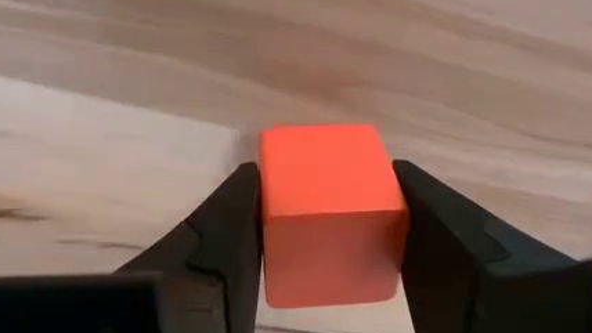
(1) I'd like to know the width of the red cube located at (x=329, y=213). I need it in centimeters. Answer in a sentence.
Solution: For the red cube located at (x=329, y=213), the width is 2.7 cm.
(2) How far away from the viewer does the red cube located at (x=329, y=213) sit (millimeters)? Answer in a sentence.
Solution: In this image, the depth of the red cube located at (x=329, y=213) is roughly 82 mm.
